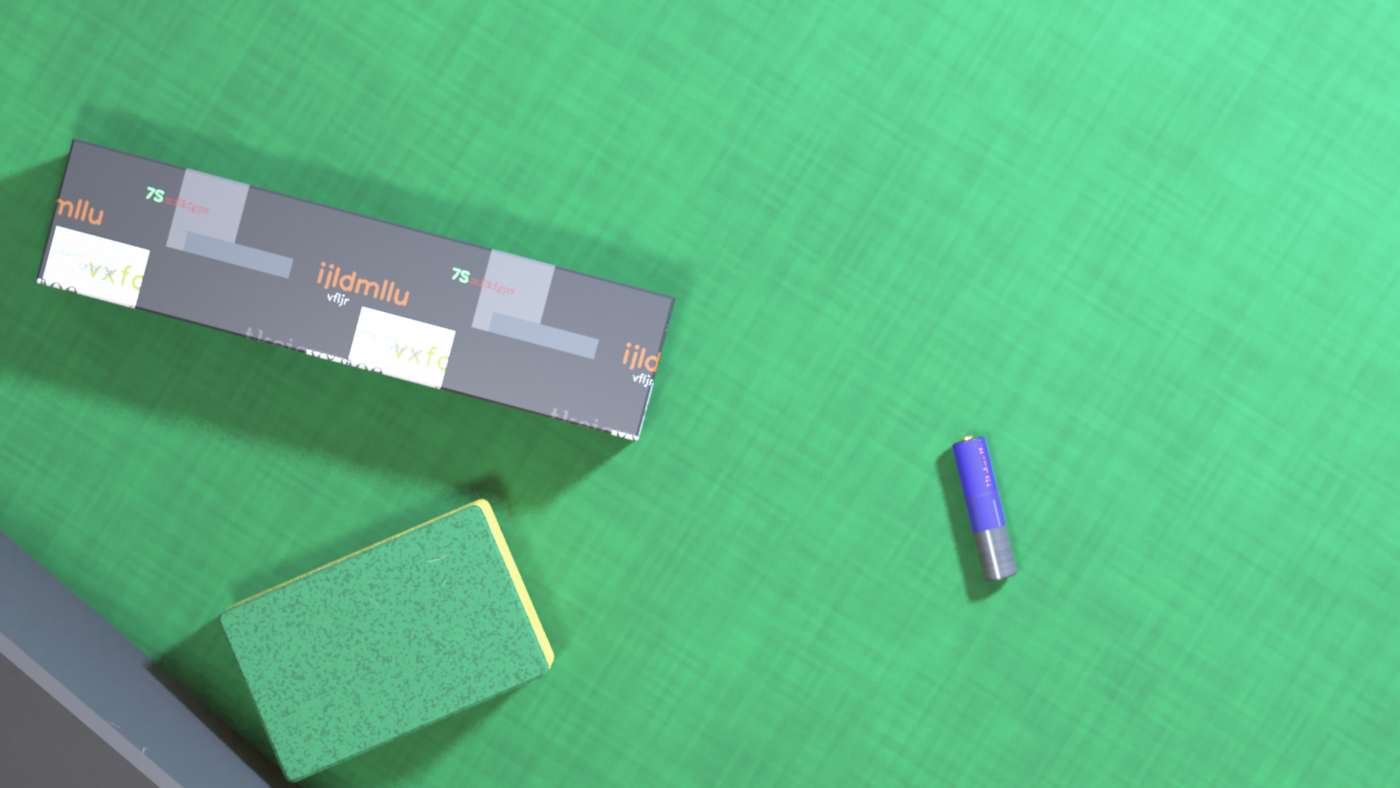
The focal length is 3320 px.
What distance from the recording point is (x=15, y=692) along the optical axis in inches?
40.78

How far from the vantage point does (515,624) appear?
1.00 meters

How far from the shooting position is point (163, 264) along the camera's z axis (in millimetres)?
1002

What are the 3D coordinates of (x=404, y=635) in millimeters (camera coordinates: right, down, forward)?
(-89, 73, 999)

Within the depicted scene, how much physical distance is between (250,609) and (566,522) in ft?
0.34

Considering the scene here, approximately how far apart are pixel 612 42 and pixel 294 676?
21.9 centimetres

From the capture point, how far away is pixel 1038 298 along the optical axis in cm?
103.7

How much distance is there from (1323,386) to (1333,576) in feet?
0.20

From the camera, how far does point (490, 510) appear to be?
1.03 meters

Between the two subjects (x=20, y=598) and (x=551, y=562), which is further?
(x=551, y=562)

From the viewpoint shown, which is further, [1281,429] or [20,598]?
[1281,429]

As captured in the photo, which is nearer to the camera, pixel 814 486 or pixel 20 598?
pixel 20 598

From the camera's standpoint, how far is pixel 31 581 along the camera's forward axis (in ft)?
3.30

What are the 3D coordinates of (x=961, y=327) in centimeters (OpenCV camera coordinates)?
(8.2, -2.1, 103.7)

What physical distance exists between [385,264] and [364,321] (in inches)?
0.72

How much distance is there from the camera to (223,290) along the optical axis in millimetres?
1003

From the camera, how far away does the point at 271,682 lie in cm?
99.9
